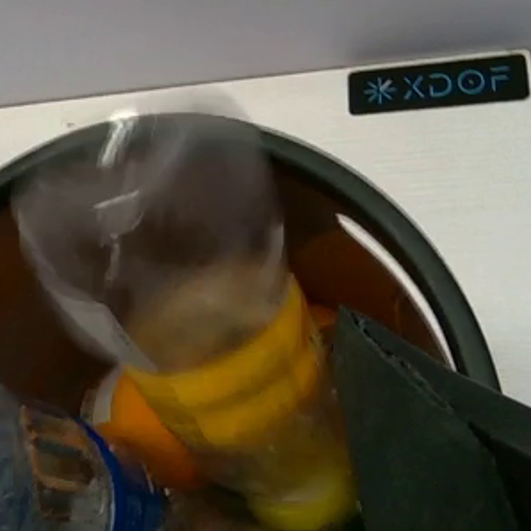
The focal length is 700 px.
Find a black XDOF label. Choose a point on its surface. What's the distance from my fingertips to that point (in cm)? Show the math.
Where the fingertips would meet: at (145, 325), depth ≈ 14.9 cm
Black XDOF label: at (437, 86), depth ≈ 45.2 cm
Forward = object depth - fingertip depth = 45.2 - 14.9 = 30.3 cm
Right of the fingertips ≈ 17.7 cm
Down from the fingertips ≈ -12.1 cm
Straight-line distance = sqrt(forward^2 + right^2 + down^2) = sqrt(30.3^2 + 17.7^2 + (-12.1)^2) = 37.1 cm
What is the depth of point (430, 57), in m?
0.459
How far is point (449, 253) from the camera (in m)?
0.419
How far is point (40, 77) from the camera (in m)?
0.515
